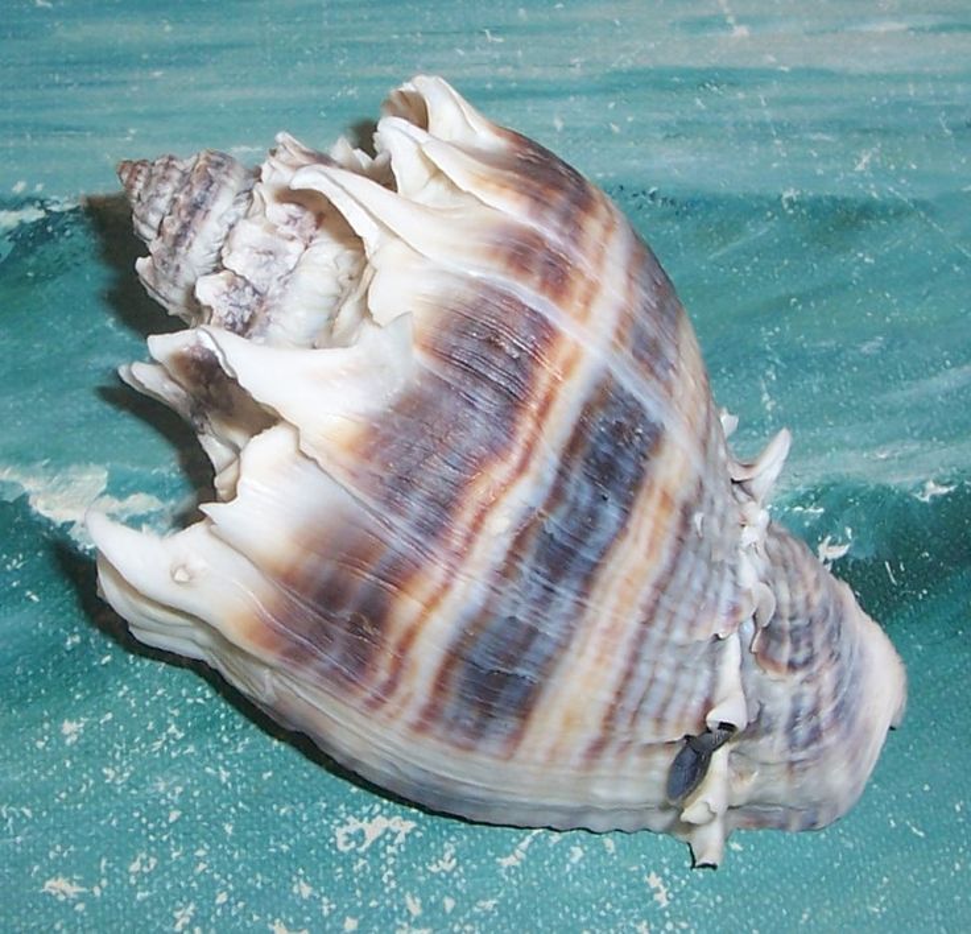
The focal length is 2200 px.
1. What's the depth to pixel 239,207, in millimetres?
Approximately 261 millimetres.
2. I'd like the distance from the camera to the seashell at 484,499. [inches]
Approximately 9.5 inches.
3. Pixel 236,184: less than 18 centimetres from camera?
No.
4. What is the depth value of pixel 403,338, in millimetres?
Approximately 238 millimetres.
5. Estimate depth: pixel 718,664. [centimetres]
Approximately 25.5 centimetres.
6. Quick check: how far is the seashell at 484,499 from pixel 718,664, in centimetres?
Approximately 3.7 centimetres.
